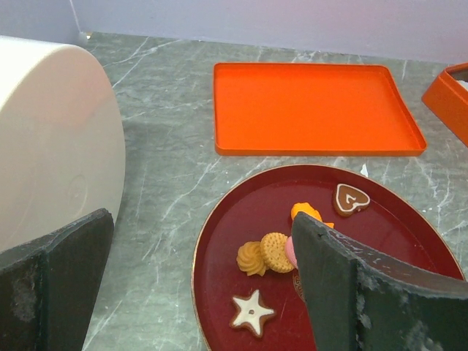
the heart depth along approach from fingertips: 15.8cm.
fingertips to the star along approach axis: 1.7cm.
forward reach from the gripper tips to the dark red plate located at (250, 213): 14.2cm.
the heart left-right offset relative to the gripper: Right: 18.5cm.
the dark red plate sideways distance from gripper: Right: 5.2cm.
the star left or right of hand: Right.
